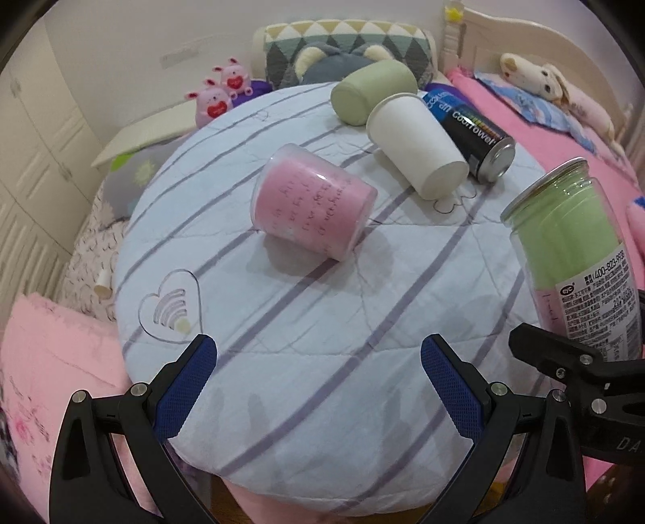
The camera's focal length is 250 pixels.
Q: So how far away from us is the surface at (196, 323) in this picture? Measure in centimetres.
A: Depth: 16.1 cm.
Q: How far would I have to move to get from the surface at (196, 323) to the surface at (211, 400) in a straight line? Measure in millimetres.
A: About 56 mm.
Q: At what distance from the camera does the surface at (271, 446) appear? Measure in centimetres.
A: About 11.8 cm from the camera.
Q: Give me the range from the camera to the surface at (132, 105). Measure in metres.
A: It's about 0.961 m away.
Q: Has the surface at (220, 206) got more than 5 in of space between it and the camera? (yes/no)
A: yes
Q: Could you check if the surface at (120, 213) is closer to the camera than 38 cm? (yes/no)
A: no
